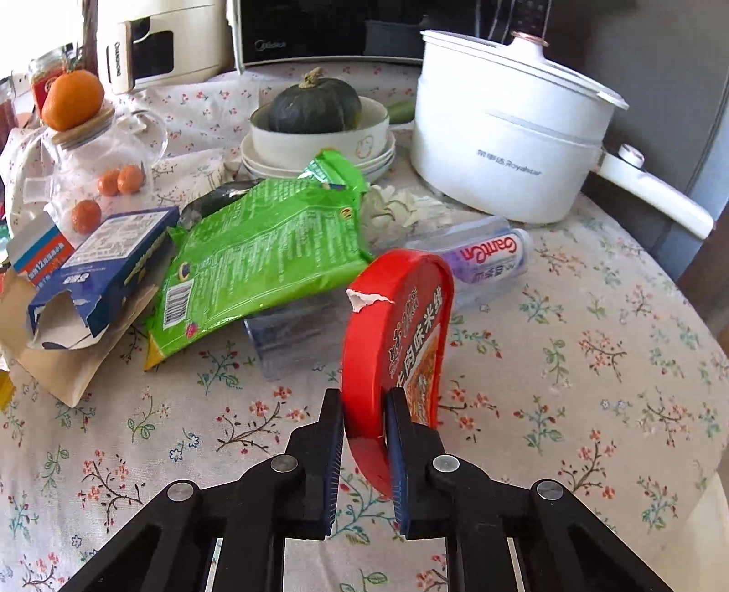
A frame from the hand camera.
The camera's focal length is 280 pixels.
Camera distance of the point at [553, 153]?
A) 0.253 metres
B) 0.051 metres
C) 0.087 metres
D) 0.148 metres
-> A)
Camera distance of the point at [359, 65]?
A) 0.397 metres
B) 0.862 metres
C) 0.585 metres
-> A)
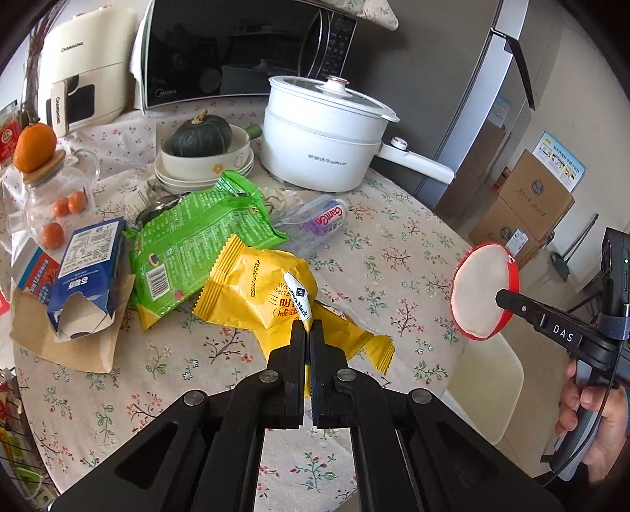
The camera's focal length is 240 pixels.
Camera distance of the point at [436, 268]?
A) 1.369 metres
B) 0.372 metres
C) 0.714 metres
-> B)
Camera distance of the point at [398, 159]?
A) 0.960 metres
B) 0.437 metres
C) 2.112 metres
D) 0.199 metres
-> B)
